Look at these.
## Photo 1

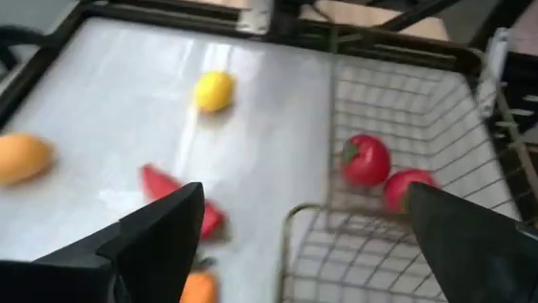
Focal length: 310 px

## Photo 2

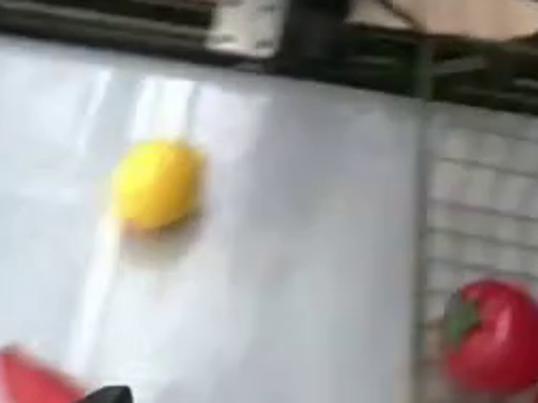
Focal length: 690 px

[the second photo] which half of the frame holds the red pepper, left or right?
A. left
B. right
A
